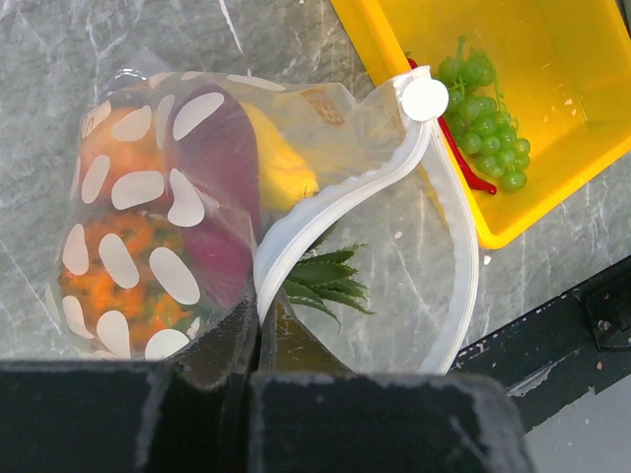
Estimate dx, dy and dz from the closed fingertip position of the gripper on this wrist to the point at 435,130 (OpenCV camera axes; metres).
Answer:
(0.063, -0.060, 0.021)

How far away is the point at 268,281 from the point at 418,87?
0.320 ft

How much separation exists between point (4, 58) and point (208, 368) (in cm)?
33.8

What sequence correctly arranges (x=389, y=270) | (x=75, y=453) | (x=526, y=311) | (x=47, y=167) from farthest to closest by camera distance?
1. (x=526, y=311)
2. (x=389, y=270)
3. (x=47, y=167)
4. (x=75, y=453)

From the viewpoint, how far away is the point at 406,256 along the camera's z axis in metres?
0.41

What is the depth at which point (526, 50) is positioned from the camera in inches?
18.04

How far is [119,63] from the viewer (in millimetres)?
320

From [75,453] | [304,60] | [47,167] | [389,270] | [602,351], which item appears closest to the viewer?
[75,453]

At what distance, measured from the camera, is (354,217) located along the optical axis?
392mm

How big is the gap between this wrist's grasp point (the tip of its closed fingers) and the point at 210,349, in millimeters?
63

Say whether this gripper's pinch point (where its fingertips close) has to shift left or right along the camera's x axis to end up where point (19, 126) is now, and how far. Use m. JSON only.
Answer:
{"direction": "left", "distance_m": 0.201}

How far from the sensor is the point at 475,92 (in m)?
0.40

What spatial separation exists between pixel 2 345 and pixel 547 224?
52.0 cm

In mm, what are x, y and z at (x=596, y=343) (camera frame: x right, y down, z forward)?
(312, 119, 493)

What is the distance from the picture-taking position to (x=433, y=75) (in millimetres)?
419

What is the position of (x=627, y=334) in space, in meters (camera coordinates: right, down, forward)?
(0.354, 0.112, 0.506)

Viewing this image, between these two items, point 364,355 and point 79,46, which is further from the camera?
point 364,355

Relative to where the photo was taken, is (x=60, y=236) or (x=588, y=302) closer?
(x=60, y=236)

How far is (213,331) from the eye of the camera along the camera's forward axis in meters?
0.10

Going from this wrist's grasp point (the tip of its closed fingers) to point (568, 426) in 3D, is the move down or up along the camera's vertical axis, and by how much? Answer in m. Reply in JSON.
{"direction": "down", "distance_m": 0.190}

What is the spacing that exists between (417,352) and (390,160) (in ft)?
0.99

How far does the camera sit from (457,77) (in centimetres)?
39.3

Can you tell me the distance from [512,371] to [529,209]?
178 millimetres

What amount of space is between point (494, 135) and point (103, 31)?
0.35 meters

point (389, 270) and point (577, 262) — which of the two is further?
point (577, 262)

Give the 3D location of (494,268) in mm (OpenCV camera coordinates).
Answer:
(182, 33, 449)

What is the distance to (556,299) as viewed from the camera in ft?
1.57
